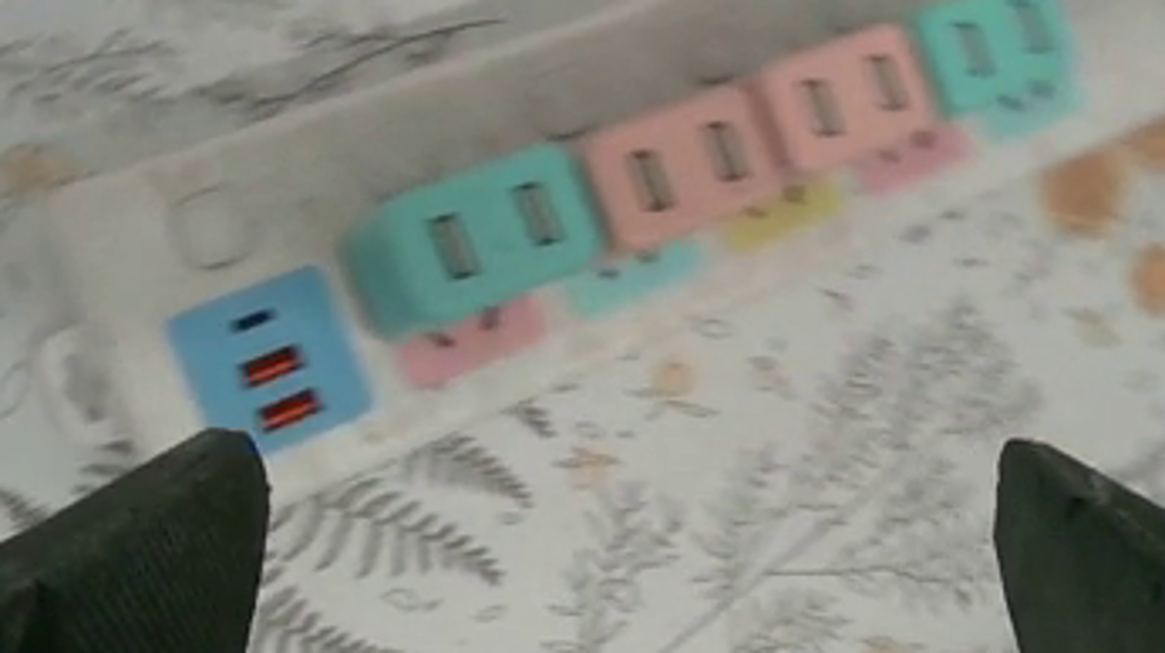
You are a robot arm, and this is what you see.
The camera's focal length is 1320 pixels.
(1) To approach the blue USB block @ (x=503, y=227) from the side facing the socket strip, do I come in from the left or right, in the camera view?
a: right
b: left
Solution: b
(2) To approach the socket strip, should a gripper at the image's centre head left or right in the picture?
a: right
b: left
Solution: b
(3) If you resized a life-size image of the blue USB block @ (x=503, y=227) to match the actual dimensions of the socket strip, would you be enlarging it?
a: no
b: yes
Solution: b
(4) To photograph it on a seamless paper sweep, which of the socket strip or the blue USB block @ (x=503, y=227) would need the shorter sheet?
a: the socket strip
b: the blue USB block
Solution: b
